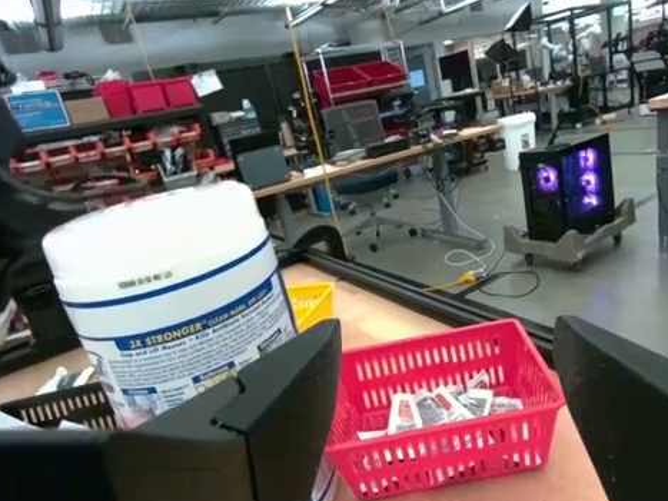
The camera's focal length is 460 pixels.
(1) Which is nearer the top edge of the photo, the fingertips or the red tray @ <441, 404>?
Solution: the fingertips
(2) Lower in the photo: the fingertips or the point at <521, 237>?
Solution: the fingertips
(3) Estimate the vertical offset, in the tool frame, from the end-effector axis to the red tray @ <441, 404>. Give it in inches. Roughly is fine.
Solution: down: 6
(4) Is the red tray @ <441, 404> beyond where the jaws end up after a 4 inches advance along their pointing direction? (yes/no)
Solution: yes
